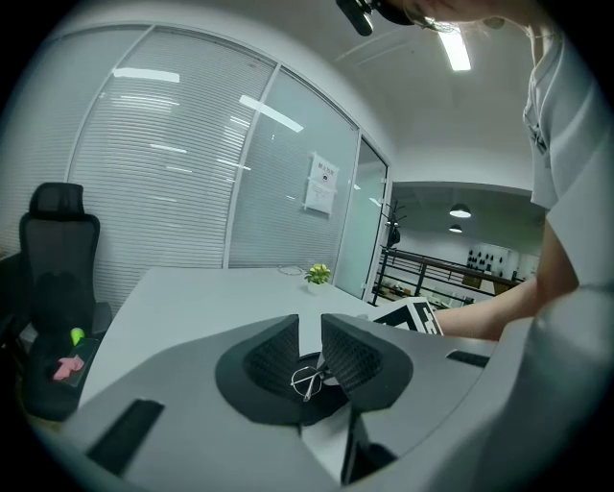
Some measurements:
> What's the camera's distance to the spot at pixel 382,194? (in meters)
2.052 m
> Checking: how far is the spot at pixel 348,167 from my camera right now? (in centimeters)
138.7 cm
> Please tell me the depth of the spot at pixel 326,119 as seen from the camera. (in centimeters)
109.7 cm
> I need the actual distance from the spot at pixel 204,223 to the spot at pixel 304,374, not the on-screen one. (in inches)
33.9 in
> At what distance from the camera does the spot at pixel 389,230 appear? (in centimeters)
192.1 cm
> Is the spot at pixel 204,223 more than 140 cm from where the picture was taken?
No
